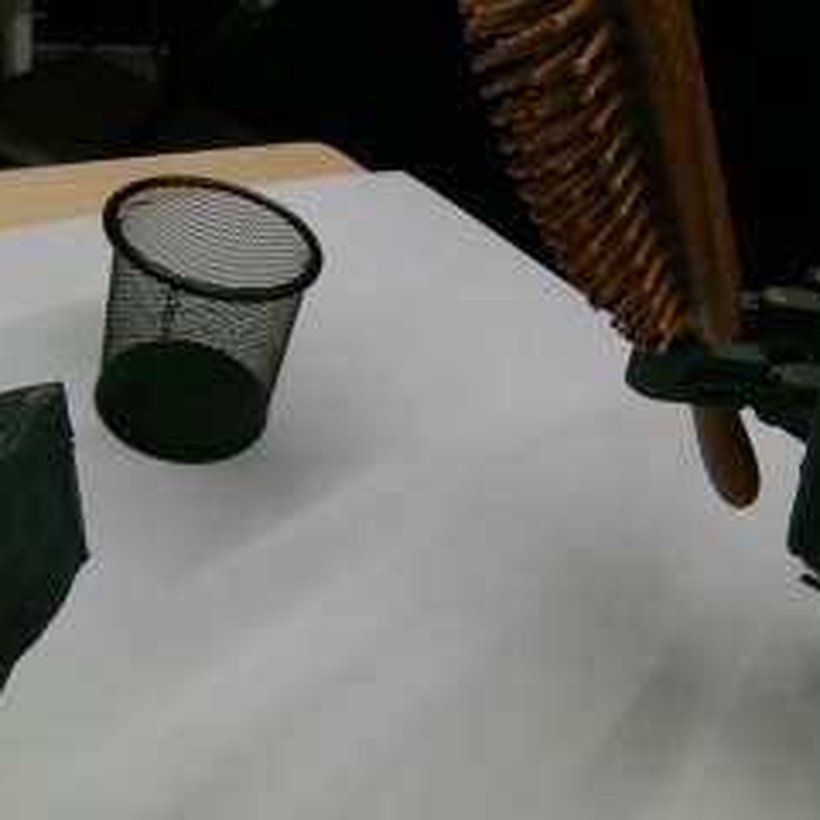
Is it false that the brown wooden paddle hairbrush located at [589, 63] is closer to the camera than the cup located at [216, 251]?
Answer: no
Would a coin placed midway between the cup located at [216, 251] and the brown wooden paddle hairbrush located at [589, 63] be on the left of the brown wooden paddle hairbrush located at [589, 63] in the photo?
Answer: yes
